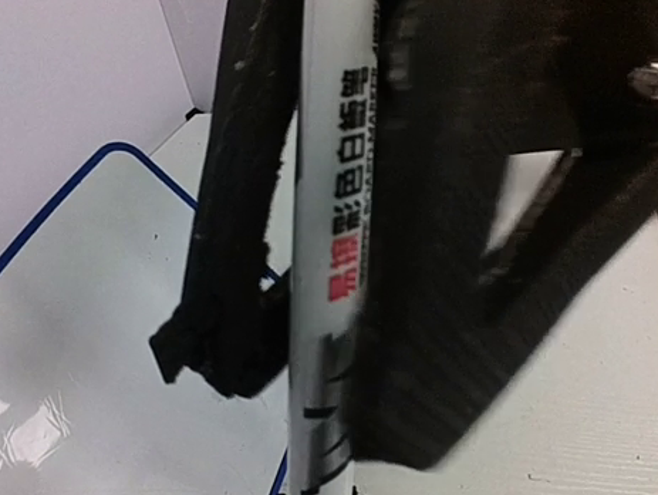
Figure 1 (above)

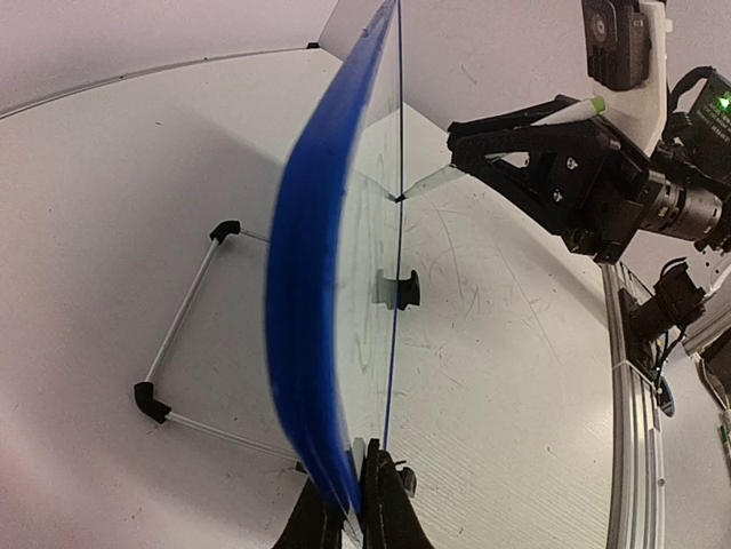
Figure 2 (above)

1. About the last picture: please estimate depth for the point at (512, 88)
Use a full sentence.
The photo places the point at (512, 88) at a depth of 0.61 metres.
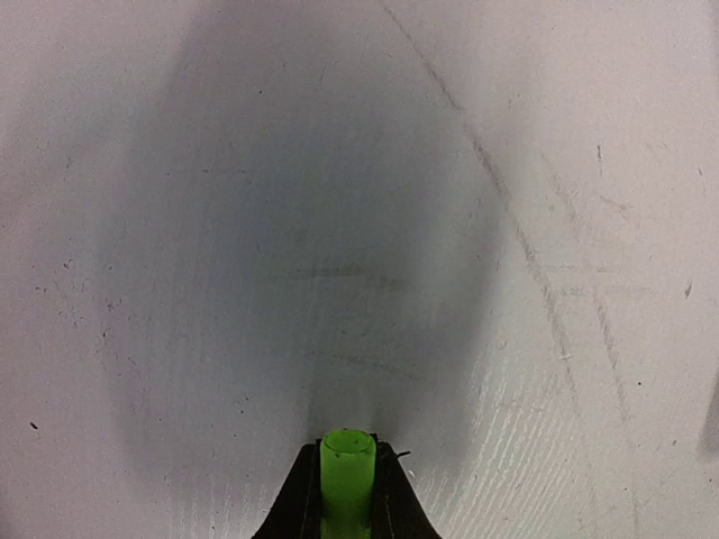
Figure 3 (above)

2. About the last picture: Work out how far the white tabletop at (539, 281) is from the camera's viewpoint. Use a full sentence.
The scene depth at the white tabletop at (539, 281) is 0.09 metres.
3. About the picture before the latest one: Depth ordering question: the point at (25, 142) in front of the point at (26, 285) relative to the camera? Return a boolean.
False
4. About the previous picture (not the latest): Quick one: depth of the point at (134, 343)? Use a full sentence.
Relative to the camera, the point at (134, 343) sits at a depth of 0.21 metres.
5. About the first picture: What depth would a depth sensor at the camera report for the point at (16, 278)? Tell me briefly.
The point at (16, 278) sits 0.21 metres from the camera.
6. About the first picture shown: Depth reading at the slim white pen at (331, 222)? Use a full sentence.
Along the camera's viewing axis, the slim white pen at (331, 222) is 0.06 metres out.
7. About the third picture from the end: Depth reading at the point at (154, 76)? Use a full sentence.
The distance between the lens and the point at (154, 76) is 0.76 metres.
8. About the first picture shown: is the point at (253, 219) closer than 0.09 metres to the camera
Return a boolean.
True
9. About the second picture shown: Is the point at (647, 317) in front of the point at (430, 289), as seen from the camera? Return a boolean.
False
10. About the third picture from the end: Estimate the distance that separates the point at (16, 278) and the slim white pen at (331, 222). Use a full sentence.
The direct distance between the point at (16, 278) and the slim white pen at (331, 222) works out to 0.22 metres.
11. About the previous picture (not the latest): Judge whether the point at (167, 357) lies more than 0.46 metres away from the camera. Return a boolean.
False
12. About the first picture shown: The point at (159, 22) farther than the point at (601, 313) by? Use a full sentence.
Seen from the camera, the point at (159, 22) lies further off than the point at (601, 313) by about 0.39 metres.
